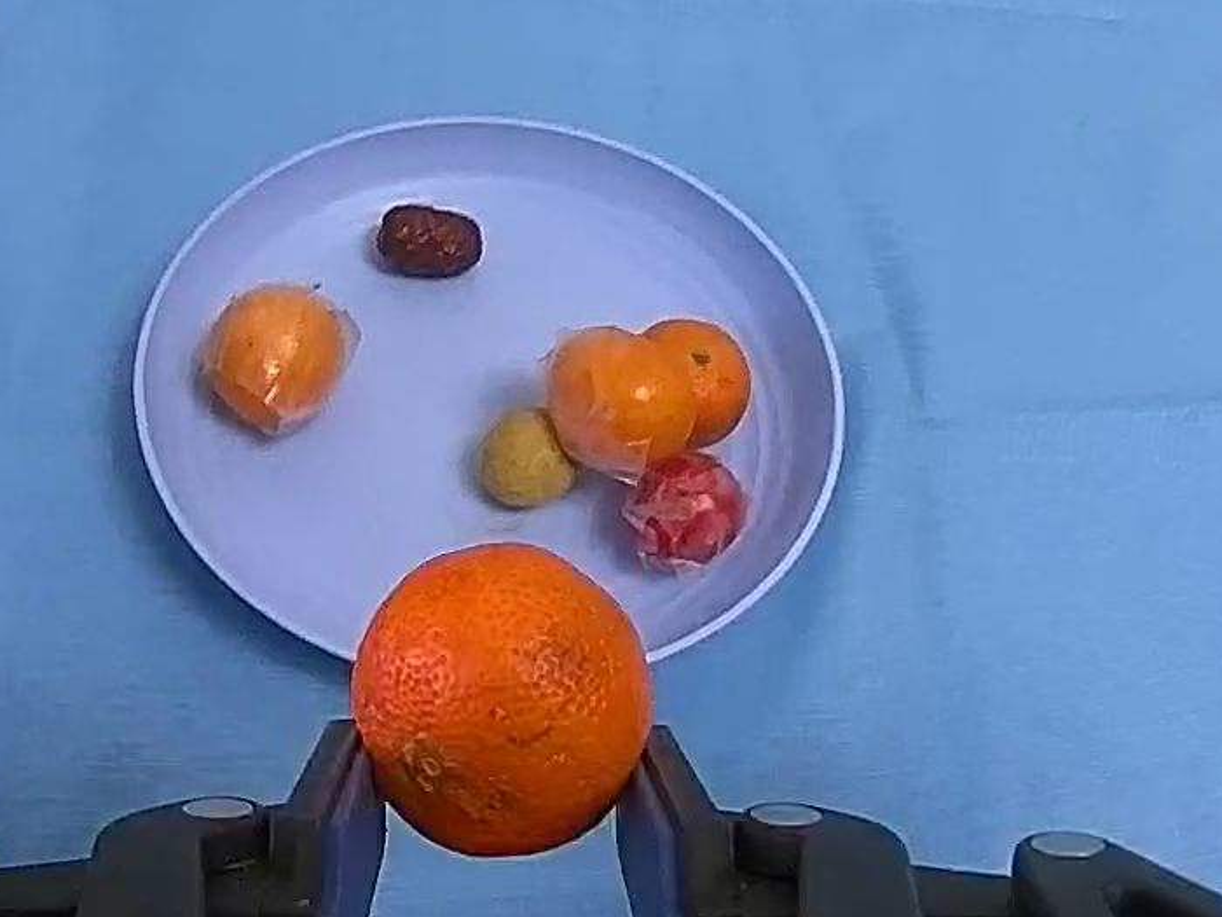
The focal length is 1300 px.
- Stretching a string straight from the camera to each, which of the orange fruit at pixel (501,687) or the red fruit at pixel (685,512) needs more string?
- the red fruit
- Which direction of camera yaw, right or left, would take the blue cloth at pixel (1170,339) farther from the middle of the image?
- left
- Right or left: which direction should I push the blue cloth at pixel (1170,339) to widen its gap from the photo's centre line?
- right
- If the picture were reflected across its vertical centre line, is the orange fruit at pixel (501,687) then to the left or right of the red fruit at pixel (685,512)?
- right
